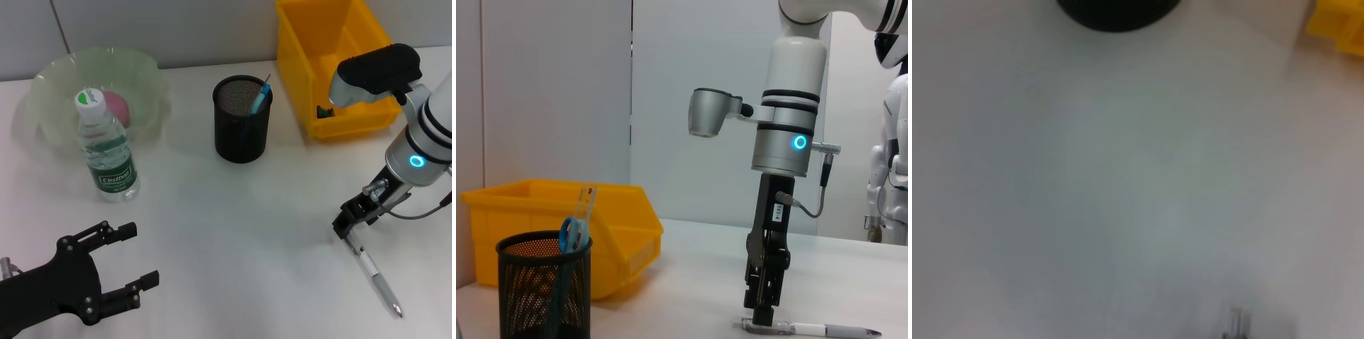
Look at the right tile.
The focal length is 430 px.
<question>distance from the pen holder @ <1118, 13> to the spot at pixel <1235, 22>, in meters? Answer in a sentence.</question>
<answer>A string stretched from the pen holder @ <1118, 13> to the spot at pixel <1235, 22> would measure 0.06 m.</answer>
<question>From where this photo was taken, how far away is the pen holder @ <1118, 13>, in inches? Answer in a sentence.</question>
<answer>The pen holder @ <1118, 13> lies at roughly 8 in from the camera.</answer>
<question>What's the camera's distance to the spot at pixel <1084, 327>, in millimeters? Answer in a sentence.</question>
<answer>The range from the camera to the spot at pixel <1084, 327> is 199 mm.</answer>
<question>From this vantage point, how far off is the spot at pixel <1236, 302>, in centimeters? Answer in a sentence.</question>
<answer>The spot at pixel <1236, 302> lies at roughly 20 cm from the camera.</answer>
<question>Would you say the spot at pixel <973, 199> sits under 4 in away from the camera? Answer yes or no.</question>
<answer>no</answer>
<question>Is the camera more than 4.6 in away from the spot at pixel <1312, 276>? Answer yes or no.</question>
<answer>yes</answer>
